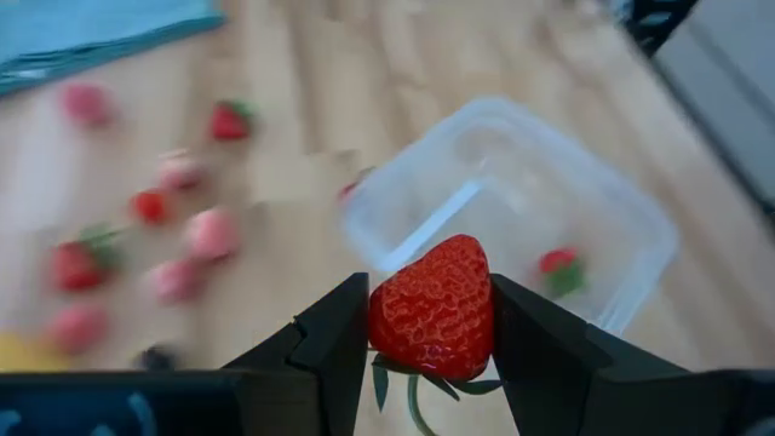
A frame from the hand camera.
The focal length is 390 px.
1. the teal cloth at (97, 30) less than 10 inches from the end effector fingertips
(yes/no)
No.
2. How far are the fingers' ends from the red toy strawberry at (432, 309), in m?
~0.019 metres.
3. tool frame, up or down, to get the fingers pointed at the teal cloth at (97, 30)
Up.
